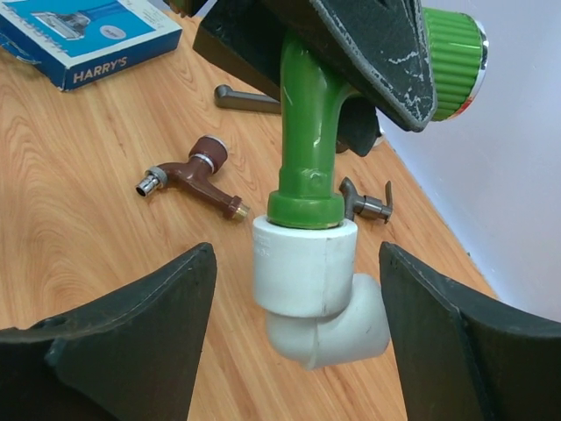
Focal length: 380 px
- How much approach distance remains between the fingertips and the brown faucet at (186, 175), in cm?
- 19.3 cm
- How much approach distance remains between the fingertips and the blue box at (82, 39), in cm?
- 32.9 cm
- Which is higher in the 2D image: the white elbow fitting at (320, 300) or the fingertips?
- the fingertips
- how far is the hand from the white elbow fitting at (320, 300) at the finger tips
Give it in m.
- 0.037 m
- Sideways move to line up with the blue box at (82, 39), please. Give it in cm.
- left: 23.8 cm
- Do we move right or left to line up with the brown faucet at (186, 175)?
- left
